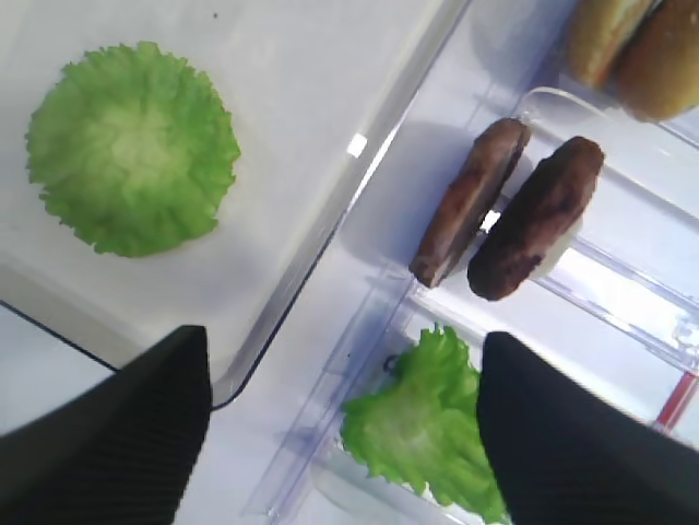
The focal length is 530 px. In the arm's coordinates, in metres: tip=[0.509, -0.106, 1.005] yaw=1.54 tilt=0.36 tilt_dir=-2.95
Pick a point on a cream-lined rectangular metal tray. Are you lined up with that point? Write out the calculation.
Cream-lined rectangular metal tray: at (329, 209)
Going straight down, the gripper lands at: (374, 278)
Gap right in the image ≈ -0.027 m
Gap up in the image ≈ 0.041 m
Image right, in the arm's axes = (cos(yaw), sin(yaw)) = (cos(1.54), sin(1.54)) = (0.031, 1.000)
Image up, in the arm's axes = (-sin(yaw), cos(yaw)) = (-1.000, 0.031)
Move = gap right · image right + gap up · image up = -0.027 · (0.031, 1.000) + 0.041 · (-1.000, 0.031) = (-0.042, -0.026) m
Target = tip + move = (0.509, -0.106) + (-0.042, -0.026) = (0.467, -0.132) m
Distance to move = √((-0.042)² + (-0.026)²) = 0.049 m
Lined up (within 0.02 m)? 0.049 ≥ 0.02, so no
